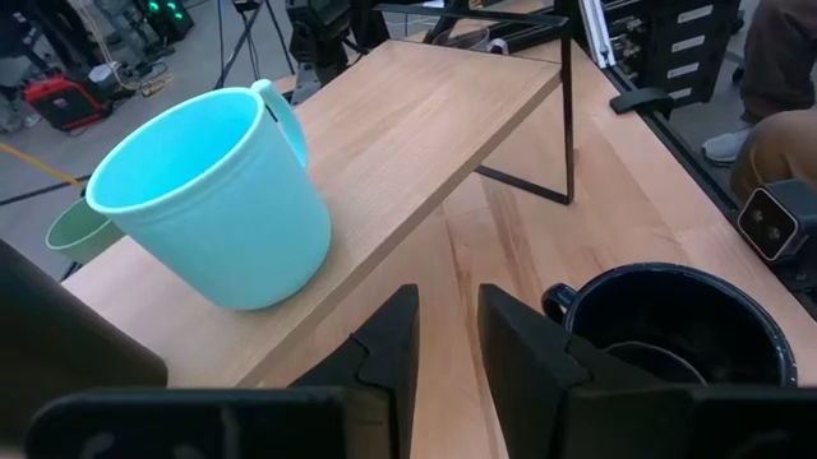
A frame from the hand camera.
- the black cup near (x=659, y=305) ahead of fingertips along the approach axis: 13 cm
- the cyan mug near (x=202, y=186) side relative to gripper (left/right): left
- fingertip-to-thin dark bracket near (x=534, y=19) distance: 25 cm
- remaining fingertip advance to the cyan mug near (x=202, y=186): 6 cm
- sideways offset of the black cup near (x=659, y=305) from fingertips: right: 15 cm
- the cyan mug near (x=202, y=186) vertical offset from gripper line, gripper frame: up: 2 cm
- the black cup near (x=659, y=305) above/below tool axis (wrist cam): down: 8 cm
